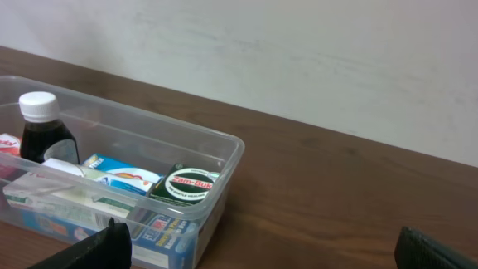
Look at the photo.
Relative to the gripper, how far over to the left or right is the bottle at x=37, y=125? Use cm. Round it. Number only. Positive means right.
-24

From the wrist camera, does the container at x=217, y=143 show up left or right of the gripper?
left

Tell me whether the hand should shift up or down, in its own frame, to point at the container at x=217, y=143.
down

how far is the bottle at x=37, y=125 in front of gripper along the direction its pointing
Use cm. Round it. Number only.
19

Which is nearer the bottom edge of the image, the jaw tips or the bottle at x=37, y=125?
the jaw tips

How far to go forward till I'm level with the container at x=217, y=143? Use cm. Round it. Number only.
22

